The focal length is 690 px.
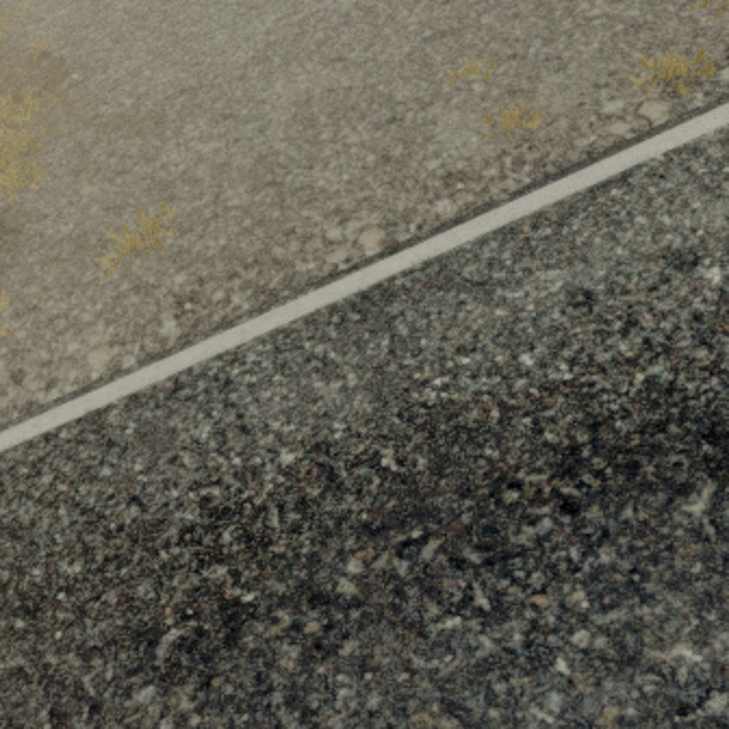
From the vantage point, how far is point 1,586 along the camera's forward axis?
3.52m

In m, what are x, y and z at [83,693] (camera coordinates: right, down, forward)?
(-1.35, 1.58, 3.06)

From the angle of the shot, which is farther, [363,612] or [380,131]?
[380,131]

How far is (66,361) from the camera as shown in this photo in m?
4.68

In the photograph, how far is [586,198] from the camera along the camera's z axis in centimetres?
436

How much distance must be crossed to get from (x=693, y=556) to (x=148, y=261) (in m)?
3.99

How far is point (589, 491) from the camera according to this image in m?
3.20

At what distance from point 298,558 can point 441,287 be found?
1.81 meters

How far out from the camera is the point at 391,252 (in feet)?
14.7

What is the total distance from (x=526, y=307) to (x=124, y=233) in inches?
123

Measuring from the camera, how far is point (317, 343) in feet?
13.5

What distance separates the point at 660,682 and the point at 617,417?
1224 mm

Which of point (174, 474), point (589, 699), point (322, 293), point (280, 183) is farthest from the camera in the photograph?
point (280, 183)

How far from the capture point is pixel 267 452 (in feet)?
12.1

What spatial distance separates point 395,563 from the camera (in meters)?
3.17

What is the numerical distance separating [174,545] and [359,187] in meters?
2.86

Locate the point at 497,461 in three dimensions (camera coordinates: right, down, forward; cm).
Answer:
(64, 49, 339)

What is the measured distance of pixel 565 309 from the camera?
3872 mm

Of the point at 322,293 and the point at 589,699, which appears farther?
the point at 322,293

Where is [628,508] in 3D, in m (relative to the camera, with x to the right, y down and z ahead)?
(1.16, 0.66, 3.11)

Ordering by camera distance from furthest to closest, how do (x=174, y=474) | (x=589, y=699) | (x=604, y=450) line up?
1. (x=174, y=474)
2. (x=604, y=450)
3. (x=589, y=699)

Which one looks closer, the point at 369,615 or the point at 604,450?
the point at 369,615

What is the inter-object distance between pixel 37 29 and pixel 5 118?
1.71 meters
